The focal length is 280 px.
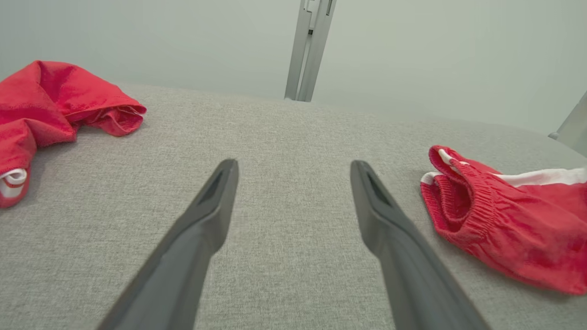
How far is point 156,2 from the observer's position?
0.584 meters

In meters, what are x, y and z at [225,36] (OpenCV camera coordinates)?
(-0.164, -0.308, 0.651)

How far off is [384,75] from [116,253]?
757 mm

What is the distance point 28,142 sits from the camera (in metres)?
0.208

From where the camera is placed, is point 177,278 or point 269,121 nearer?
point 177,278

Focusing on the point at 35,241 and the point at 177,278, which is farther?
the point at 35,241

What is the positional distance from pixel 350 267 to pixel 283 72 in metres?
0.609

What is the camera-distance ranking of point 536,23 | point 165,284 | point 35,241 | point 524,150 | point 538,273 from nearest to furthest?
point 165,284
point 35,241
point 538,273
point 524,150
point 536,23

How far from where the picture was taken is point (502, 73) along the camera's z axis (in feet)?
2.704

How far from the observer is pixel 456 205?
0.255 metres

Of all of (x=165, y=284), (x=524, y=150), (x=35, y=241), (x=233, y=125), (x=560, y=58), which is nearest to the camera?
(x=165, y=284)

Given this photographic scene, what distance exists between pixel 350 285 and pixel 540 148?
20.52 inches

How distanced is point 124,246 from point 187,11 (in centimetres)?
59.2

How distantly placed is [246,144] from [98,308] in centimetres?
19.7

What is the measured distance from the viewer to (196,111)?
0.357 metres

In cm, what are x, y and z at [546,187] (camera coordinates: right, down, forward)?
(25.6, 2.3, 28.2)

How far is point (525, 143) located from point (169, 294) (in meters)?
0.635

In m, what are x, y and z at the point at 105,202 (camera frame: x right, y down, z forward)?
(-0.149, 0.029, 0.215)

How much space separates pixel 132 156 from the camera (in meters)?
0.261

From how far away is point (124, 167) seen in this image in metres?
0.248

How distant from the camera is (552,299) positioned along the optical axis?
23.1 centimetres

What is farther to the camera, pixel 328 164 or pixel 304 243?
pixel 328 164

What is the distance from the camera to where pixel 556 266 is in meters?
0.221
